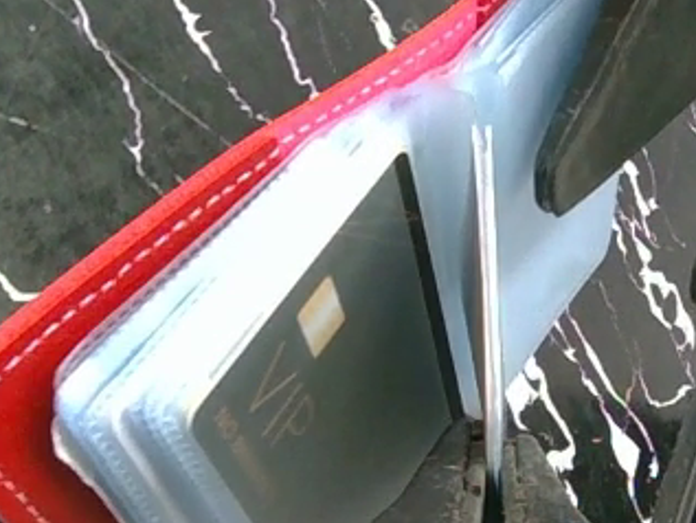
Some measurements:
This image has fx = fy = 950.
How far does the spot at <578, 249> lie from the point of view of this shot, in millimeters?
The spot at <578, 249> sits about 205 millimeters away.
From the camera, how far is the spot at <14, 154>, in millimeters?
183 millimeters, roughly.
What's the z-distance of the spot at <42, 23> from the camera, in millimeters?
That's 195 millimeters.
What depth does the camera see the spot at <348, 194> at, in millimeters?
The depth is 138 millimeters.
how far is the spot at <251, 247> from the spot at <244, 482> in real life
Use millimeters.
The distance is about 31 millimeters.
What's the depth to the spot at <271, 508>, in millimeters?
It's 133 millimeters away.
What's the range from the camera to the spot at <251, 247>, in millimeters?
Close to 131 millimeters.
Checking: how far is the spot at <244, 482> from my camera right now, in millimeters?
128 millimeters from the camera.
